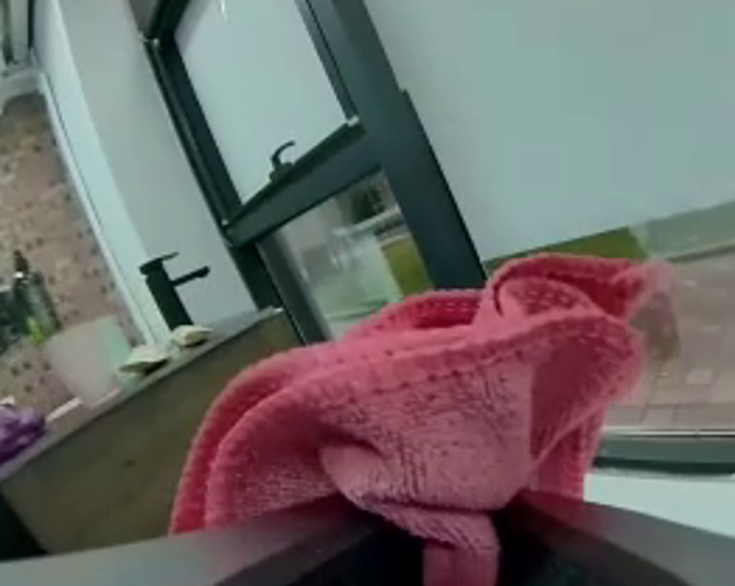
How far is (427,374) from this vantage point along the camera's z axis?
0.076 m

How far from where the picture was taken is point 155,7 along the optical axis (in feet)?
4.118

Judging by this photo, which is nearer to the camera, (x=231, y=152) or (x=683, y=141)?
(x=683, y=141)

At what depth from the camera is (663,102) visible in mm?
482

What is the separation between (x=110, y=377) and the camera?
0.542 metres

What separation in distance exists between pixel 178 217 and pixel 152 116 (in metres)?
0.381

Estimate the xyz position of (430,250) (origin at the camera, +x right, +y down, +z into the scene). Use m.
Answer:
(0.127, -0.086, 0.860)

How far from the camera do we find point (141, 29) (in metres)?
1.400

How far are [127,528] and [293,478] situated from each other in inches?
21.94

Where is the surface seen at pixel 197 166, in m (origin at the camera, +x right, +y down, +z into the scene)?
(-0.618, -0.442, 1.497)

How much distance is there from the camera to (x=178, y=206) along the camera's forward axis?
149.4 cm

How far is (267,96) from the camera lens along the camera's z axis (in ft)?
3.676

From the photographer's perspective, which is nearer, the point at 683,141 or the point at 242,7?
the point at 683,141

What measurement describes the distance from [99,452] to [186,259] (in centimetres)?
110.0

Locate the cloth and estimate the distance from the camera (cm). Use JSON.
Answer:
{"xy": [419, 419], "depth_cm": 7.7}

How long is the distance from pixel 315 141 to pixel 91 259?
207.8cm

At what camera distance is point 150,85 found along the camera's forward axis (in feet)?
4.740
